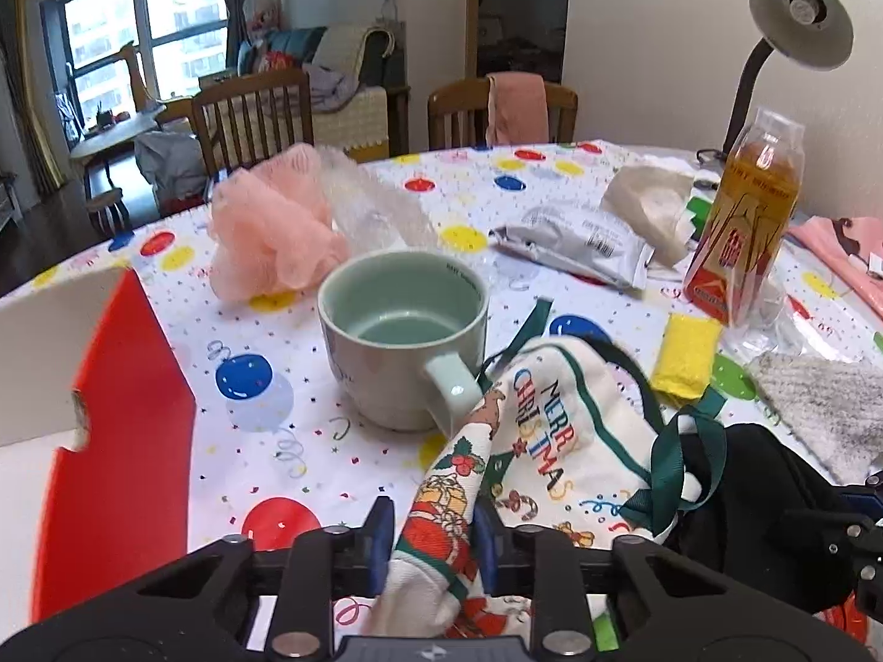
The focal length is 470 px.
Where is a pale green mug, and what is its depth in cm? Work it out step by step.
Pixel: (404, 318)
Edge pixels: (392, 429), (407, 250)
Span in the image = √((407 − 392)² + (429 − 250)²) = 180 px
Actual span ≈ 9.9 cm
Depth = focal length × actual span / span in the image = 470 × 9.9 / 180 = 25.9 cm
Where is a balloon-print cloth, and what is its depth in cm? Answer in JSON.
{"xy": [287, 458], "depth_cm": 24.6}
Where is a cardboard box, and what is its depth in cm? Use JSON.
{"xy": [60, 519], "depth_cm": 11.0}
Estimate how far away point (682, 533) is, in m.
0.196
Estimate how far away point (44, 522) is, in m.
0.102
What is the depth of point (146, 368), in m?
0.202
